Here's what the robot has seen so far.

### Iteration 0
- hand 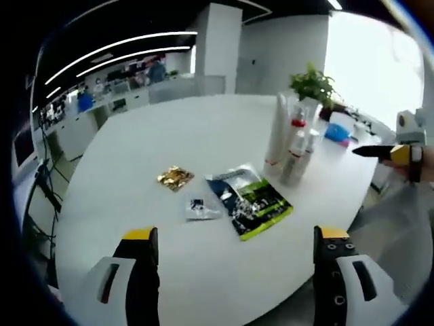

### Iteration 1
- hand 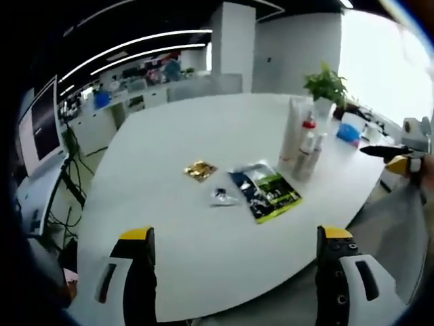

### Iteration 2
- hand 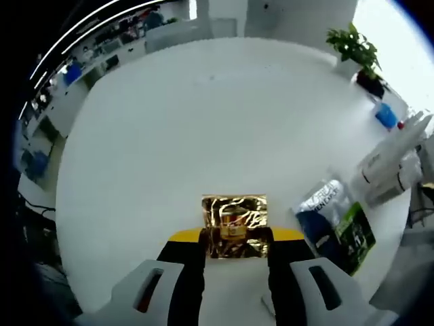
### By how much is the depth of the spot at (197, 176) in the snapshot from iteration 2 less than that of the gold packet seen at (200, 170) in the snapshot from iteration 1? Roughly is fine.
7 inches

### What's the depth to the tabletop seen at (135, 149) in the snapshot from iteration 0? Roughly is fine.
~15 inches

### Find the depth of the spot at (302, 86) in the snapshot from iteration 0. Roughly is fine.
~30 inches

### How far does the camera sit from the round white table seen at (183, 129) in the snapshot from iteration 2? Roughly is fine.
~8 inches

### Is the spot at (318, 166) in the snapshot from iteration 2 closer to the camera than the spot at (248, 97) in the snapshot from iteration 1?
yes

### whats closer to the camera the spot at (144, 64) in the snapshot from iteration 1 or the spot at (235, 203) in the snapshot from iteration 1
the spot at (235, 203) in the snapshot from iteration 1

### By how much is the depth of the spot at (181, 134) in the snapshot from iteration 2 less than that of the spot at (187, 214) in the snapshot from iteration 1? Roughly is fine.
2 inches

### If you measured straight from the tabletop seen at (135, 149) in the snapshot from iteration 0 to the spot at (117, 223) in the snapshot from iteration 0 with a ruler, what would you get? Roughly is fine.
~11 inches

